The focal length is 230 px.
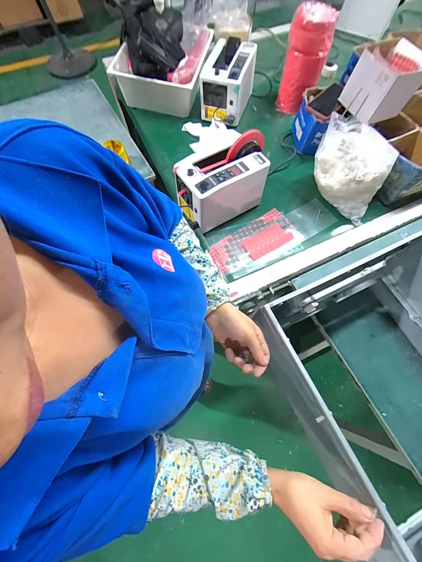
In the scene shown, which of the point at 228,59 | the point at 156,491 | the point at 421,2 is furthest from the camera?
the point at 421,2

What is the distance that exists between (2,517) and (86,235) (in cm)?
18.2

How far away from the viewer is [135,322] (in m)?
0.207

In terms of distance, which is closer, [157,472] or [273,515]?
[157,472]

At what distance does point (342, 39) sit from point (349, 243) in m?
1.050

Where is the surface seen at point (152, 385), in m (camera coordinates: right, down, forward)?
(-0.060, 0.109, 0.241)

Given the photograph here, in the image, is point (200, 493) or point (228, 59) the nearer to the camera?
point (200, 493)

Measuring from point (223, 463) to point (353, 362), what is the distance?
391 millimetres

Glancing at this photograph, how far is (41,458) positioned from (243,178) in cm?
57.7

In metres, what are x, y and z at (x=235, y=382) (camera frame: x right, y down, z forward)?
(0.129, 0.536, 1.231)

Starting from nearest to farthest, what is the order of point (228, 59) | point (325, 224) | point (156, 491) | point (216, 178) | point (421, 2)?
point (156, 491)
point (216, 178)
point (325, 224)
point (228, 59)
point (421, 2)

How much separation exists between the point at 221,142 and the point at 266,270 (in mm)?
539

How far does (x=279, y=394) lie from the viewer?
3.778 feet

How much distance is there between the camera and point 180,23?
0.867 meters

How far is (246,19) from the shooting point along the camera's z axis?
37.50 inches

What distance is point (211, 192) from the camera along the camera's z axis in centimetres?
53.6

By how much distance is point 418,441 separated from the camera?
489mm

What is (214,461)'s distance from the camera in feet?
1.080

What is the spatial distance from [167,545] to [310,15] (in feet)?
6.490

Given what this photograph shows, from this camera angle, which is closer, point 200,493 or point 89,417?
point 89,417

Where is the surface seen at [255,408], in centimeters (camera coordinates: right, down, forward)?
(22.3, 63.8, 116.2)

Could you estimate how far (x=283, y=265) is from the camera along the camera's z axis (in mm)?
623

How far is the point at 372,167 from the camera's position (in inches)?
22.56
